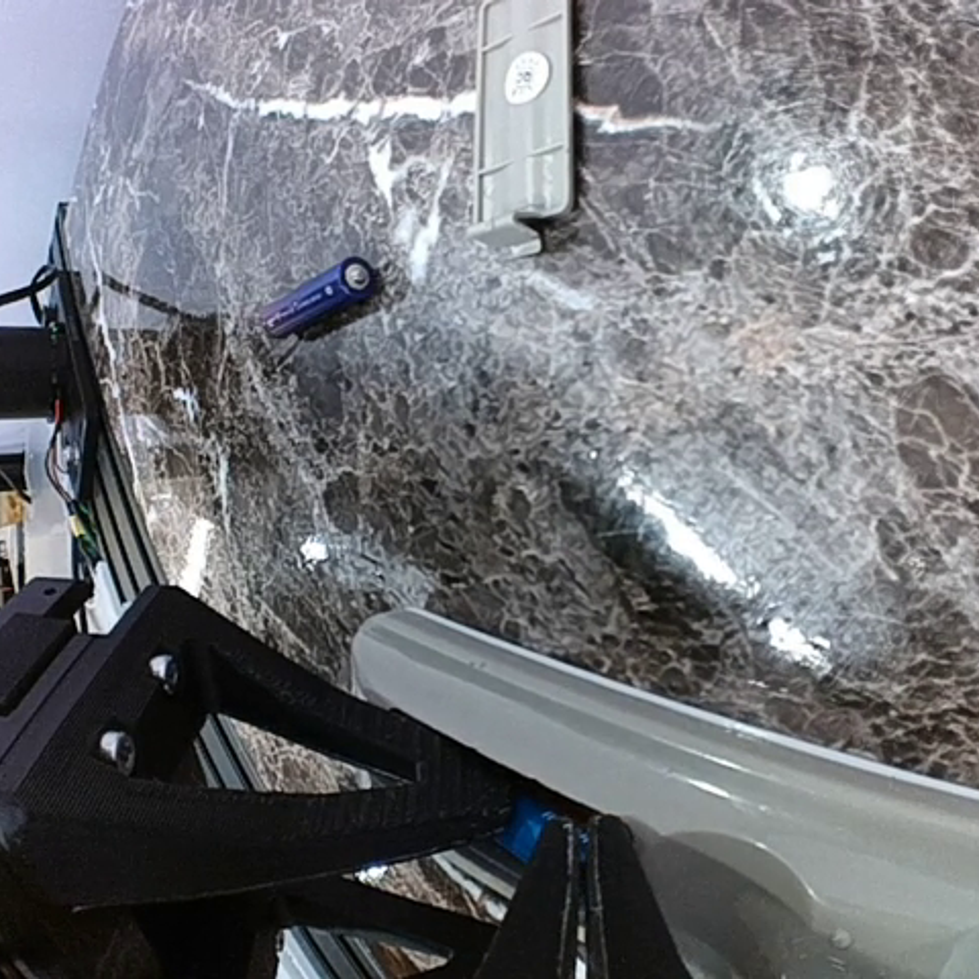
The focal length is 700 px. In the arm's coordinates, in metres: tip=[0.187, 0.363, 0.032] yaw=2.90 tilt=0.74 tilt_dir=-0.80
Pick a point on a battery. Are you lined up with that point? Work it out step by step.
Battery: pixel (349, 284)
Spot straight below the gripper: (669, 784)
Error right in the picture ≈ -0.079 m
Error up in the picture ≈ 0.095 m
Picture right, in the arm's axes = (cos(yaw), sin(yaw)) = (cos(2.90), sin(2.90)) = (-0.971, 0.239)
Picture up, in the arm's axes = (-sin(yaw), cos(yaw)) = (-0.239, -0.971)
Move = error right * picture right + error up * picture up = -0.079 * (-0.971, 0.239) + 0.095 * (-0.239, -0.971) = (0.054, -0.111) m
Target = tip + move = (0.187, 0.363) + (0.054, -0.111) = (0.241, 0.252) m
Length of the move = sqrt(0.054^2 + (-0.111)^2) = 0.123 m
Lined up (within 0.02 m)? 0.123 >= 0.02, so no
